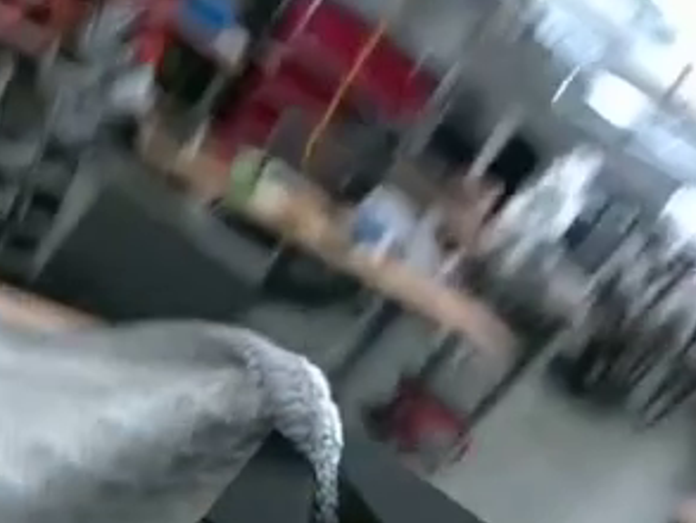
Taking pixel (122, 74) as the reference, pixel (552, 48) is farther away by 10 ft.
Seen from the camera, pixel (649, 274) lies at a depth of 19 ft.
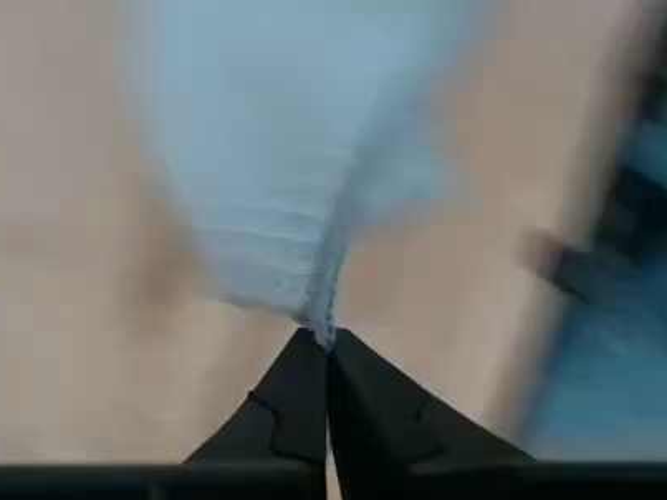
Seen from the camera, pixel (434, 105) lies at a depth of 1 ft.
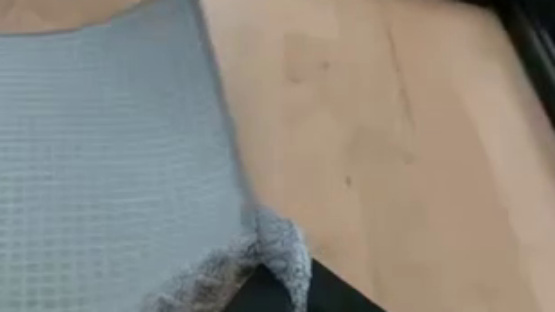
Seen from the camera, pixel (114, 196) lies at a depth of 1 ft.
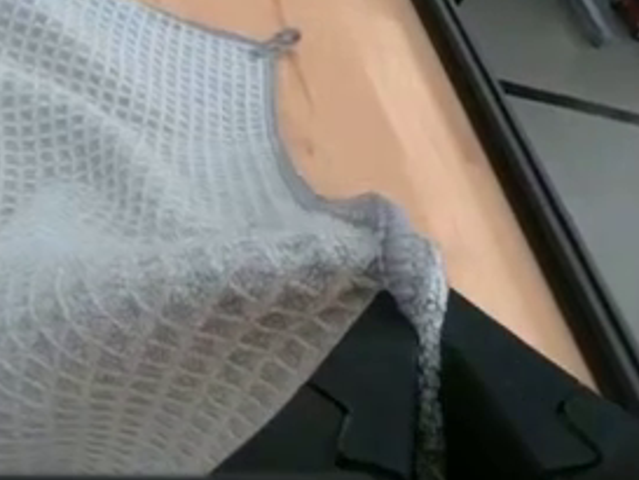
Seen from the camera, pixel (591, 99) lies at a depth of 8 ft.
